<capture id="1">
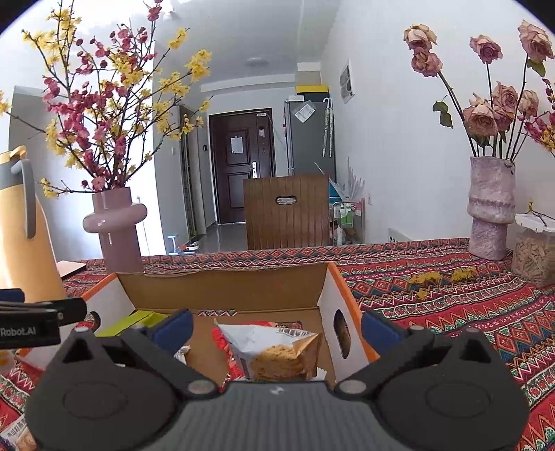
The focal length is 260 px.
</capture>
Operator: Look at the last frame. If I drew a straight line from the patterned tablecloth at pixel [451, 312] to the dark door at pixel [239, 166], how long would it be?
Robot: They're about 4.67 metres apart.
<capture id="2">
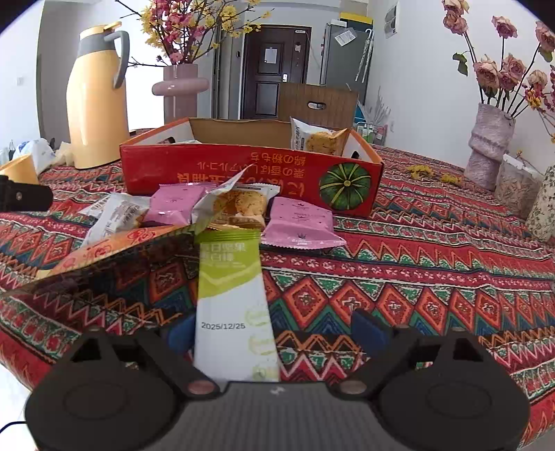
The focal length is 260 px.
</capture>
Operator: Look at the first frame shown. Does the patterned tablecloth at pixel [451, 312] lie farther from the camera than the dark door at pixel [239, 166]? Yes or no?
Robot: no
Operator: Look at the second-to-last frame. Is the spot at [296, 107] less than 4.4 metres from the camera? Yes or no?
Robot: yes
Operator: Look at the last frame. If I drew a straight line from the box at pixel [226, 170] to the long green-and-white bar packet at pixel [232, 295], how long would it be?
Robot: Best guess: 0.18 metres.
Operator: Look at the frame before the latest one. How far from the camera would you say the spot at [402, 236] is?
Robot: 1.29 metres.
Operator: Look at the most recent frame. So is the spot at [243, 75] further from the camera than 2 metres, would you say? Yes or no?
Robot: yes
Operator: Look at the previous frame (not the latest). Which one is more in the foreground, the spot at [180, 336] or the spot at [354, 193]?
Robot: The spot at [180, 336] is the nearer one.
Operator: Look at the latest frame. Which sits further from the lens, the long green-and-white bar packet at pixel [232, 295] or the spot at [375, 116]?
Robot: The spot at [375, 116], by depth.
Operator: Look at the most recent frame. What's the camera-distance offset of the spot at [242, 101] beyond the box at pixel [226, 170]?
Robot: The spot at [242, 101] sits 4.13 metres further back.
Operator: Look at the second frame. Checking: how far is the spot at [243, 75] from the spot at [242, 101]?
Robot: Just about 0.51 metres.
